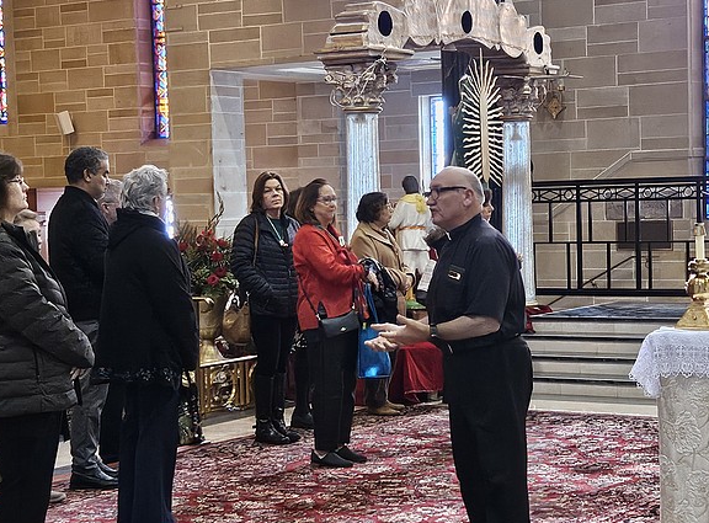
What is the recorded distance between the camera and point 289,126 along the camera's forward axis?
15.3 m

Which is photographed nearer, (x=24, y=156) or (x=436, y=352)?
(x=436, y=352)

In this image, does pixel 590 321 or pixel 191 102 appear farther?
pixel 191 102

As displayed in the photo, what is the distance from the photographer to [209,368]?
8.48 m

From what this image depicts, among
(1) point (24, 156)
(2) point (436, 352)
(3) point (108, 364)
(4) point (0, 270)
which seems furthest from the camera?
(1) point (24, 156)

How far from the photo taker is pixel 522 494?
4.51 meters

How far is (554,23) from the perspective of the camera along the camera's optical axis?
44.4 feet

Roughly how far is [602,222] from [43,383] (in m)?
9.53

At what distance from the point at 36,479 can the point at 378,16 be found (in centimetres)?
521

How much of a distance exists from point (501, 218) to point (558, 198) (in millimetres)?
2531

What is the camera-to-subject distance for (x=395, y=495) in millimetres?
6076

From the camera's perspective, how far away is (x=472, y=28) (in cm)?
967

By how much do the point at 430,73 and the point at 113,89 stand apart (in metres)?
3.52

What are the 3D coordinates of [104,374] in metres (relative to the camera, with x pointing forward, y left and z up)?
(5.10, 0.93, -0.42)

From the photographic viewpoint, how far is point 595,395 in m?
9.13

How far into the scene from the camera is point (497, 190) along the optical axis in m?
10.5

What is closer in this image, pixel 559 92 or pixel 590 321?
pixel 590 321

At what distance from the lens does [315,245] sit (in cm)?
670

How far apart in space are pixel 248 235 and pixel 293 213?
13.1 inches

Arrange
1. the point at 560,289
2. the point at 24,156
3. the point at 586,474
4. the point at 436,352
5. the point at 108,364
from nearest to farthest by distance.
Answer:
the point at 108,364
the point at 586,474
the point at 436,352
the point at 560,289
the point at 24,156

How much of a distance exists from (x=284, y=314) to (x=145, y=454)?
7.78 ft

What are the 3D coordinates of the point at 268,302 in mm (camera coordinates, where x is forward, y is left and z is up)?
(7289, 454, -216)

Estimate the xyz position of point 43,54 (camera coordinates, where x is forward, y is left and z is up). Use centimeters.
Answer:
(1567, 354, 235)
